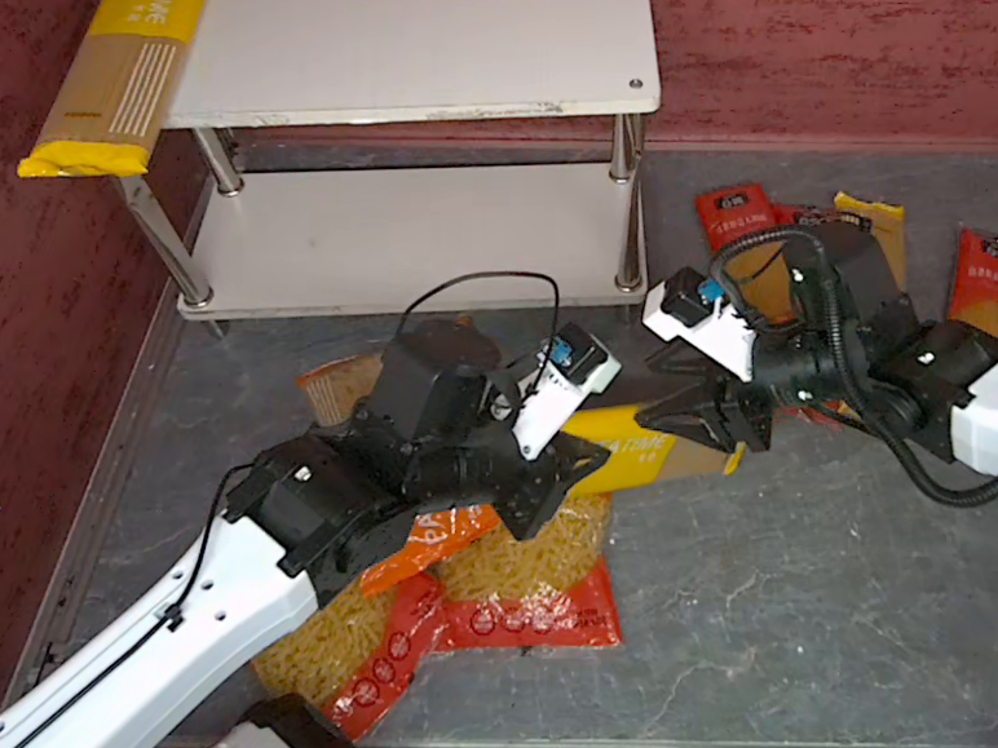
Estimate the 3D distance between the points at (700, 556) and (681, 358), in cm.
25.2
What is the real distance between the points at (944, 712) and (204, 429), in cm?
76.8
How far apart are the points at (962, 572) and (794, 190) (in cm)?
50.7
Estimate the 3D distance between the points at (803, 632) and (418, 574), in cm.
35.3
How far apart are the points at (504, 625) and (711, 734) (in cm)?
19.8
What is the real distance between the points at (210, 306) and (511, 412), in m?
0.491
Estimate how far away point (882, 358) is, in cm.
62.7
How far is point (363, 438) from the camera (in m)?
0.567
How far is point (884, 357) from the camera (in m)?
0.626
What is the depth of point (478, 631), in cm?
81.7
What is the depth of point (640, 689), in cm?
82.0
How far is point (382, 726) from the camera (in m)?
0.777
